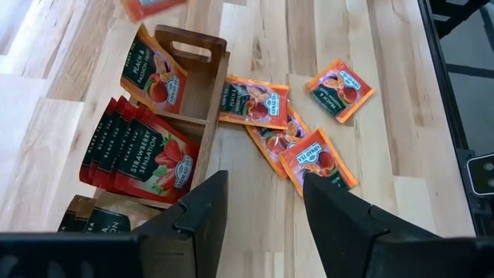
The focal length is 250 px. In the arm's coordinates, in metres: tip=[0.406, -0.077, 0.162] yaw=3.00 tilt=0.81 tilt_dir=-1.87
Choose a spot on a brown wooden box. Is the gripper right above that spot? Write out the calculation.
Brown wooden box: pixel (194, 122)
Going straight down, the gripper lands at: (234, 226)
Offset right in the picture ≈ -0.044 m
Offset up in the picture ≈ 0.083 m
Picture right, in the arm's axes = (cos(yaw), sin(yaw)) = (cos(3.00), sin(3.00)) = (-0.990, 0.141)
Picture up, in the arm's axes = (-sin(yaw), cos(yaw)) = (-0.141, -0.990)
Move = offset right × picture right + offset up × picture up = -0.044 × (-0.990, 0.141) + 0.083 × (-0.141, -0.990) = (0.032, -0.088) m
New position = tip + move = (0.406, -0.077) + (0.032, -0.088) = (0.438, -0.165) m
Length of the move = √(0.032² + (-0.088)²) = 0.094 m
Lined up (within 0.02 m)? 0.094 ≥ 0.02, so no
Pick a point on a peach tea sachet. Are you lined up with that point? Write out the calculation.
Peach tea sachet: pixel (338, 89)
Going straight down, the gripper lands at: (234, 226)
Offset right in the picture ≈ 0.126 m
Offset up in the picture ≈ 0.166 m
Picture right, in the arm's axes = (cos(yaw), sin(yaw)) = (cos(3.00), sin(3.00)) = (-0.990, 0.141)
Picture up, in the arm's axes = (-sin(yaw), cos(yaw)) = (-0.141, -0.990)
Move = offset right × picture right + offset up × picture up = 0.126 × (-0.990, 0.141) + 0.166 × (-0.141, -0.990) = (-0.148, -0.147) m
New position = tip + move = (0.406, -0.077) + (-0.148, -0.147) = (0.258, -0.224) m
Length of the move = √((-0.148)² + (-0.147)²) = 0.209 m
Lined up (within 0.02 m)? 0.209 ≥ 0.02, so no
